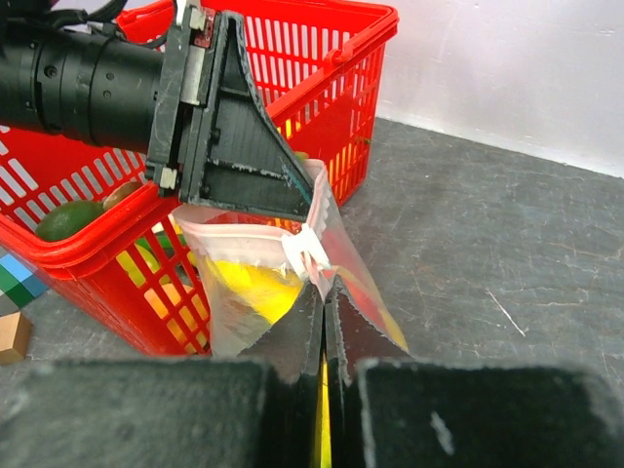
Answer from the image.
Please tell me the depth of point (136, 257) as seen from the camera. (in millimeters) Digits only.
294
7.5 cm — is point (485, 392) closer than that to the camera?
yes
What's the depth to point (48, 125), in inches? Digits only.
8.5
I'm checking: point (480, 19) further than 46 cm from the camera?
yes
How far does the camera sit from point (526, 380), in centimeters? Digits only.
3.2
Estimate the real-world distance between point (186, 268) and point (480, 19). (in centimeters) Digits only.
54.8
